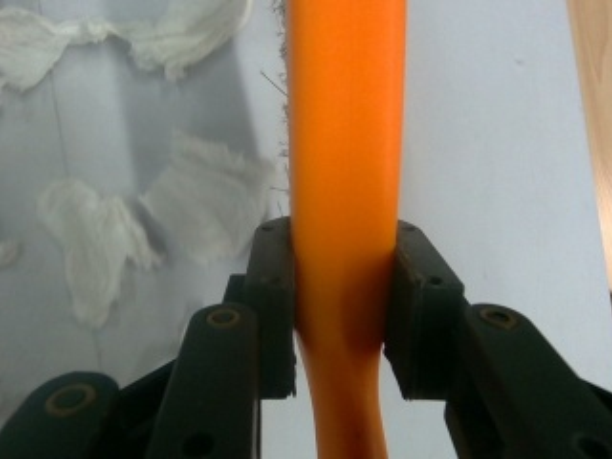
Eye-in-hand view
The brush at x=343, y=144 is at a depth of 0.080 m.
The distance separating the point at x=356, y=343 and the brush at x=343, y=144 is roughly 0.043 m.
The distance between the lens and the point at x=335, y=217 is 0.083 m.
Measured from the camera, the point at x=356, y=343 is 0.091 m away.
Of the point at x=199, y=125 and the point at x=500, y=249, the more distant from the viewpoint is the point at x=500, y=249.
